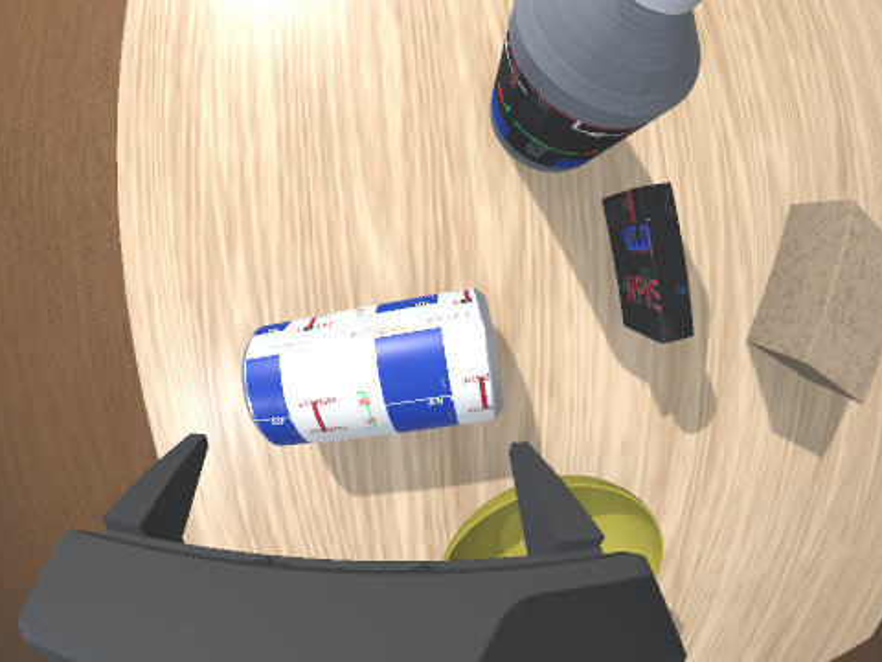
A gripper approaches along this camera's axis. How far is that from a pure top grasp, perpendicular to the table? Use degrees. 10
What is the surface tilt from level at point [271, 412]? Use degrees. 9
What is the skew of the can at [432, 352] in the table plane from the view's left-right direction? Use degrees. 10
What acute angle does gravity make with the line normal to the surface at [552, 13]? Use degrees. 56
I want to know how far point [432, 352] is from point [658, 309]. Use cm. 10.9
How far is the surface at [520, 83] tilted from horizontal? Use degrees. 90
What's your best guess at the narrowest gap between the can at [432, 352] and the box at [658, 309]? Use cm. 8.0
